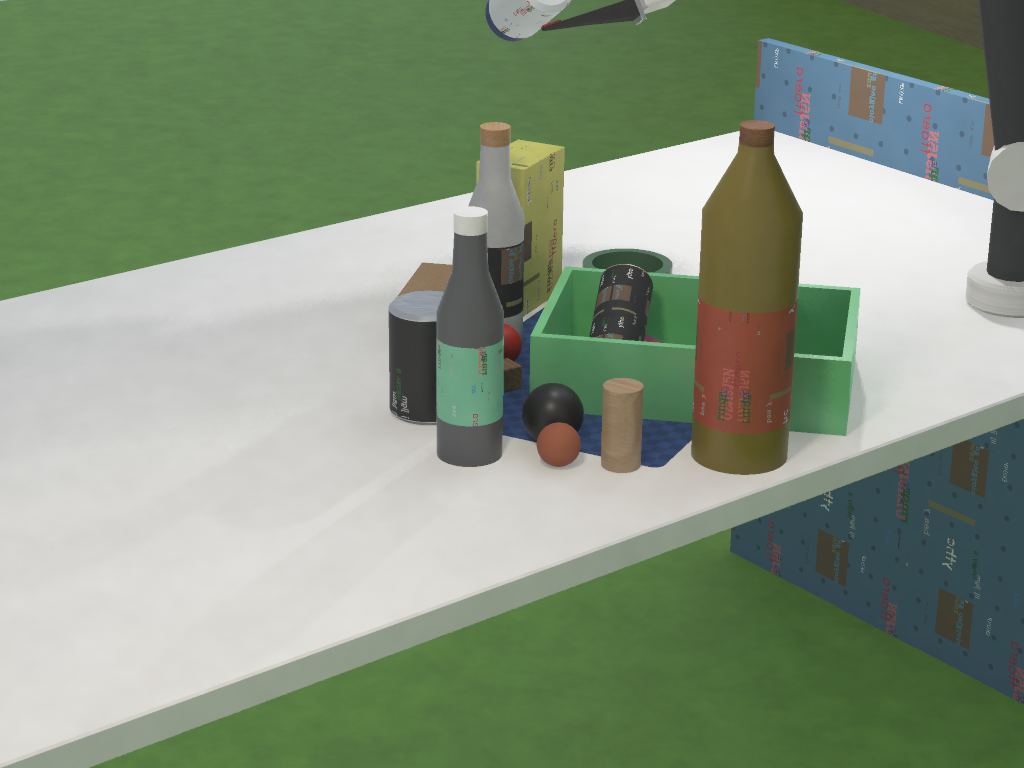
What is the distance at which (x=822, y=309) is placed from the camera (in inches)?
86.81

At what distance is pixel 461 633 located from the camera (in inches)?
119.35

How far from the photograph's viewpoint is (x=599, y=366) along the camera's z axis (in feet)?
6.78

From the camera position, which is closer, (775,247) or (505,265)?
(775,247)

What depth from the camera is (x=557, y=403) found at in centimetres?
198.9

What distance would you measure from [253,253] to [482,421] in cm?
63.2

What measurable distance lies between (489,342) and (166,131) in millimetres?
3501

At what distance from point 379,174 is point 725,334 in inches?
123.53

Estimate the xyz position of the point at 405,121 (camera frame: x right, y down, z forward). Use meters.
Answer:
(-0.262, -0.645, 5.394)

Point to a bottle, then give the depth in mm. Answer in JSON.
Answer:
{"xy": [747, 312], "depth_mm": 1906}

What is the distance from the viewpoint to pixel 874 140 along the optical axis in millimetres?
2847

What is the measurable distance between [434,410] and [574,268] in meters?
0.28

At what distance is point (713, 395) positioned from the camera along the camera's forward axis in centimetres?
194.8

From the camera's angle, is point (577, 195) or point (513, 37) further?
point (577, 195)

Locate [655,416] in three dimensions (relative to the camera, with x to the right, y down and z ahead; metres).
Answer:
(0.136, 0.031, 2.074)

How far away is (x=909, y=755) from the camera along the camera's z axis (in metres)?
2.76

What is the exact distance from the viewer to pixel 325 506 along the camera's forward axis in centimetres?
189.6

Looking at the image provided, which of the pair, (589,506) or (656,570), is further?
(656,570)
